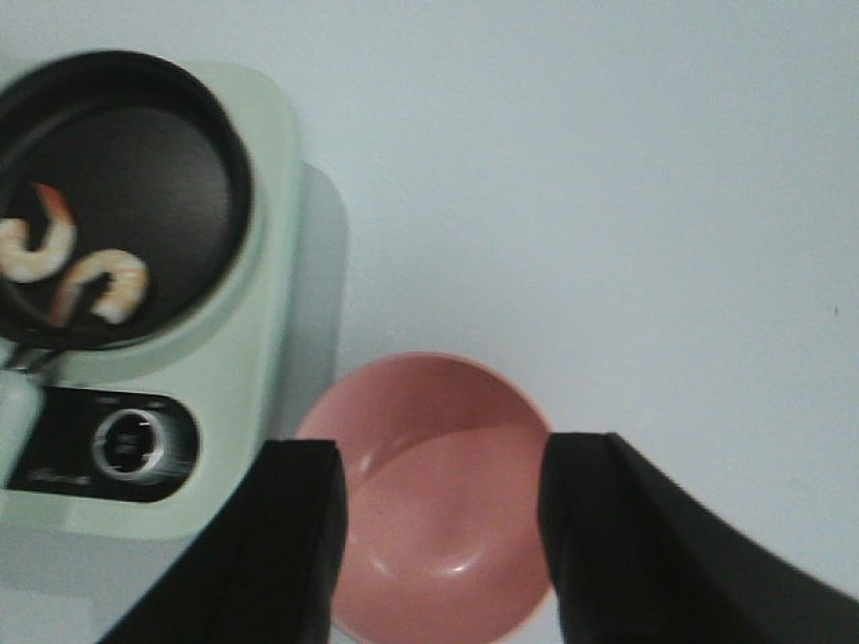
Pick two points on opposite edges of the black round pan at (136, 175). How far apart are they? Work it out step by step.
True size ≈ 15.0 cm
Edges: (126, 51), (126, 345)
Apparent size = 345 - 51 = 294 px
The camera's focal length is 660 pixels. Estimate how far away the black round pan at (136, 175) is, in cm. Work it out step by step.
Depth = focal length · true size / apparent size = 660 · 15.0 / 294 = 33.7 cm
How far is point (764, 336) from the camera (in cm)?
35.0
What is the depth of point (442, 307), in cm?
36.6
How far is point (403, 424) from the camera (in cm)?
32.2
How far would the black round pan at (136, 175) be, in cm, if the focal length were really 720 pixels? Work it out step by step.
Depth = focal length · true size / apparent size = 720 · 15.0 / 294 = 36.7 cm
